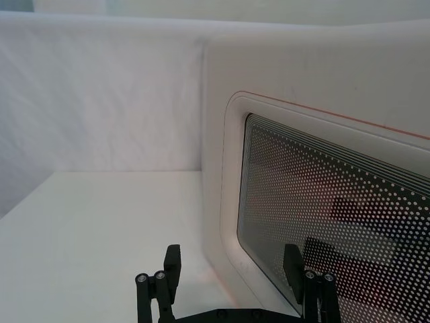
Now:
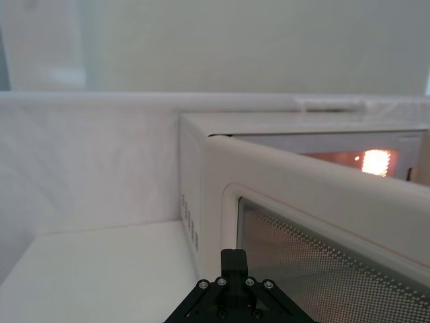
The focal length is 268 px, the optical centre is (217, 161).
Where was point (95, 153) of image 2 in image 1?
[109, 86]
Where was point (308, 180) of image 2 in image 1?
[343, 53]
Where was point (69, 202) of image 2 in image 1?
[84, 139]
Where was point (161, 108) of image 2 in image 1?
[182, 37]
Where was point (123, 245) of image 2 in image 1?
[135, 189]
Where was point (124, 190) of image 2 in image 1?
[141, 132]
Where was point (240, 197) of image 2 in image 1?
[249, 114]
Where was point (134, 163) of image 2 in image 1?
[152, 102]
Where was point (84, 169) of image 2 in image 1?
[99, 105]
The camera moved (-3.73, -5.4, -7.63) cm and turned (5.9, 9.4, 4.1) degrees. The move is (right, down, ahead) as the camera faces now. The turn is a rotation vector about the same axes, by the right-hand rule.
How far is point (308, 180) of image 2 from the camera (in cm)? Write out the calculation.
Same point in image 1: (343, 53)
Lens distortion: small
Corrected for the turn = (343, 53) rotated by (-5.9, -9.4, -4.1) degrees = (283, 83)
Parallax in y = 83 - 180 = -97 px
Pixels from centre = 83 - 161 = -78 px
Depth = (focal length * move down - pixels from centre * move ahead) / parallax = (268 * (-5.4) - (-78) * (-7.63)) / (-97) = (-1447.2 - 595.14) / (-97) = -2042.34 / (-97) = 21.1 cm
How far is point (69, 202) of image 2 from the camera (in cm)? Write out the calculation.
Same point in image 1: (84, 139)
Lens distortion: small
Corrected for the turn = (84, 139) rotated by (-5.9, -9.4, -4.1) degrees = (24, 178)
Parallax in x = 24 - 69 = -45 px
Pixels from centre = 24 - 217 = -193 px
Depth = (focal length * move right - pixels from centre * move ahead) / parallax = (268 * (-3.73) - (-193) * (-7.63)) / (-45) = (-999.64 - 1472.59) / (-45) = -2472.23 / (-45) = 54.9 cm
